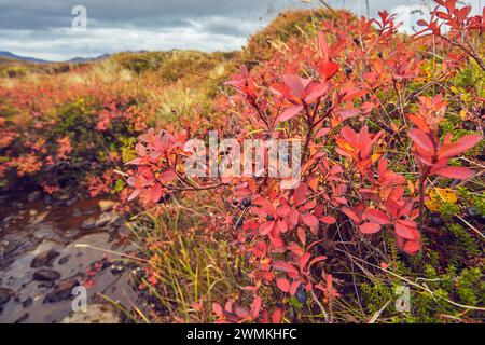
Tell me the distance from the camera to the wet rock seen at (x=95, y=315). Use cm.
80.5 cm

